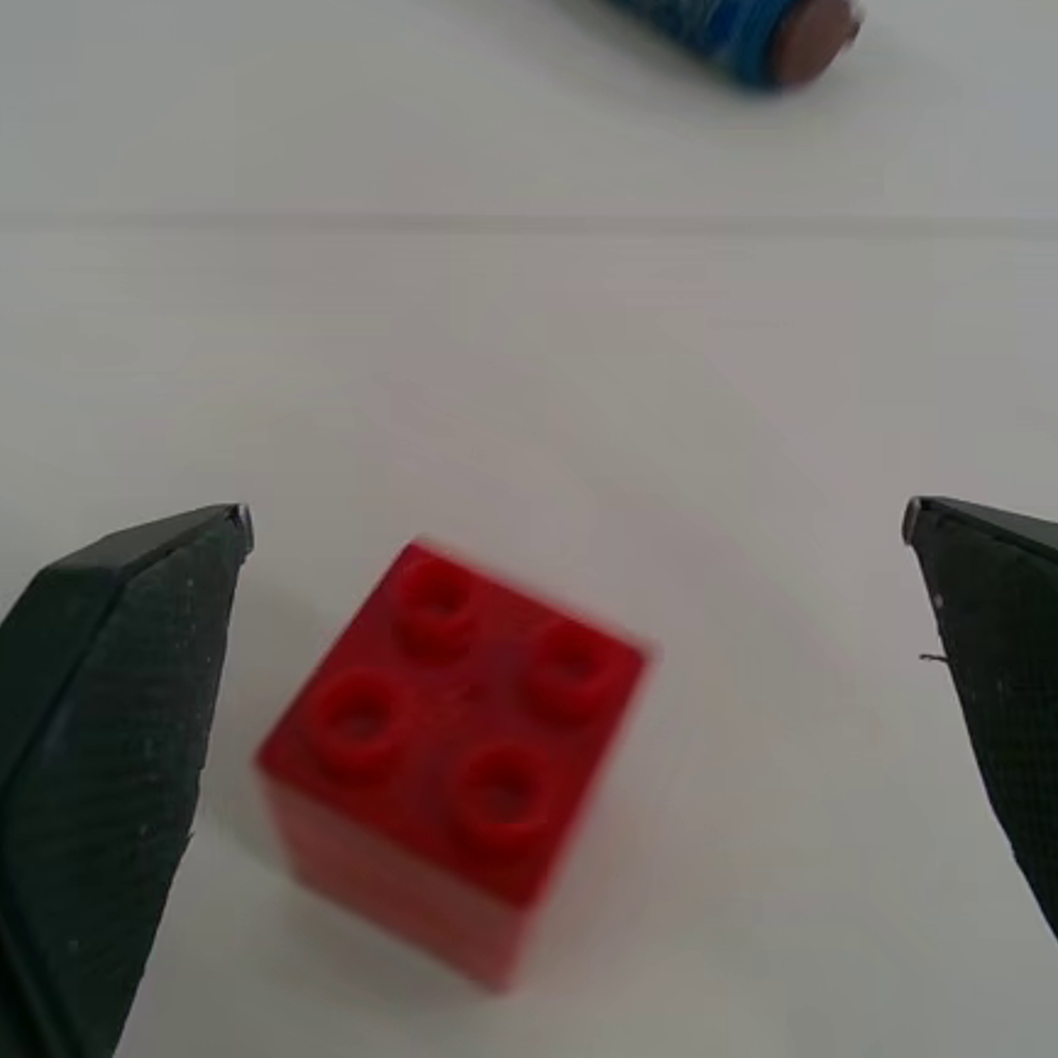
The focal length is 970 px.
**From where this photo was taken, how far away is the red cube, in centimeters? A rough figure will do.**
10

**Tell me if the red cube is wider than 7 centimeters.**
no

